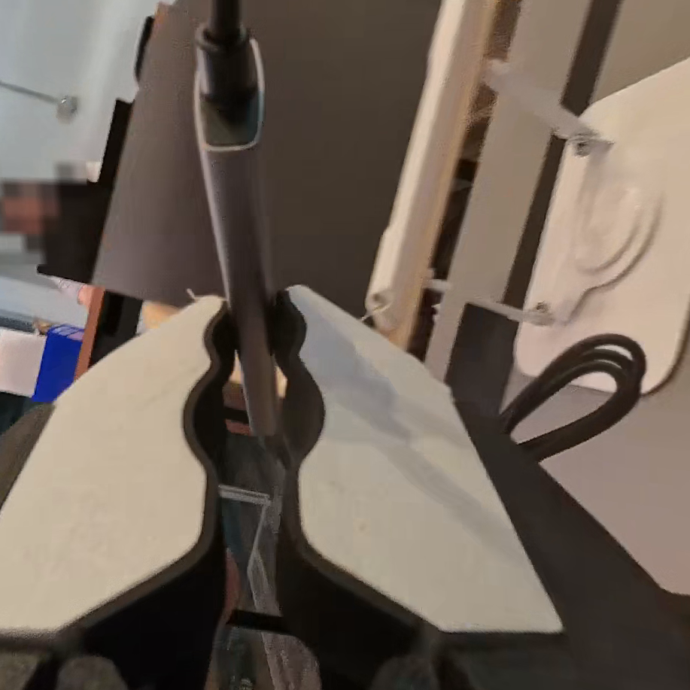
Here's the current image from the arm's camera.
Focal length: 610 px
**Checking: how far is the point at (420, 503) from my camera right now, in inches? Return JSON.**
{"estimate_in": 3.1}

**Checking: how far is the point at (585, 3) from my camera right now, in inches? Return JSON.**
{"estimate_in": 23.3}

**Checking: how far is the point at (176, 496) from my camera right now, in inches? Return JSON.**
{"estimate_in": 3.0}

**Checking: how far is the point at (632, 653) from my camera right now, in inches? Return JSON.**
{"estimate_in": 2.6}

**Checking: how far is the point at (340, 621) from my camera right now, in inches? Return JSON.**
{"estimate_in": 2.7}

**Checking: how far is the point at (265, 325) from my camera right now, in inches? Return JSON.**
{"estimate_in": 4.6}

